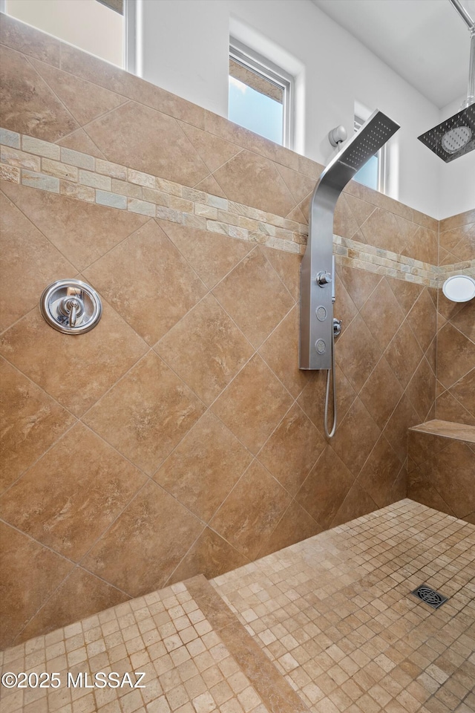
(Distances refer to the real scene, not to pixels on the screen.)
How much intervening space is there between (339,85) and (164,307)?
1.84 metres

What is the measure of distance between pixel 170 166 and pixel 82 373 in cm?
92

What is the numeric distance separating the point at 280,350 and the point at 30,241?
116cm

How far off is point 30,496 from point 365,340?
1.90 m

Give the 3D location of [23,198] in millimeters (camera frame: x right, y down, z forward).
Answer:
(-719, -530, 1157)

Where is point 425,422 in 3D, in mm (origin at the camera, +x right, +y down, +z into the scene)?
(1441, 503, 2639)

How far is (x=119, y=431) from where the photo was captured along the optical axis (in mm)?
1338

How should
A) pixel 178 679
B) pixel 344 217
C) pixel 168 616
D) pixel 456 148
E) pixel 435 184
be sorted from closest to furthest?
pixel 178 679, pixel 168 616, pixel 456 148, pixel 344 217, pixel 435 184

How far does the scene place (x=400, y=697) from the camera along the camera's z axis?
1.06 meters

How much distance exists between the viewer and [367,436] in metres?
2.20

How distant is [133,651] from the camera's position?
1.14 m

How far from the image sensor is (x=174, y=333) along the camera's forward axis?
1.45 metres

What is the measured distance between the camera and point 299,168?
72.7 inches

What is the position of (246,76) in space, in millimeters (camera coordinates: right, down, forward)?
(47, -1533, 1885)

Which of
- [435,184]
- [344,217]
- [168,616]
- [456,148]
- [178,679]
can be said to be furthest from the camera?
[435,184]

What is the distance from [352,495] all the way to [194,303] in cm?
154

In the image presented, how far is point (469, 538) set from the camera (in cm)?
197

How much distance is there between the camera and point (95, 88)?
4.19 ft

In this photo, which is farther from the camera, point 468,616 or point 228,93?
point 228,93

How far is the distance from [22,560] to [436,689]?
4.63 ft

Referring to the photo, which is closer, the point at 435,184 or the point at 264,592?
the point at 264,592

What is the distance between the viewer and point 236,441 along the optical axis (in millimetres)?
1625

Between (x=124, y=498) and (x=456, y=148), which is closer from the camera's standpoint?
(x=124, y=498)
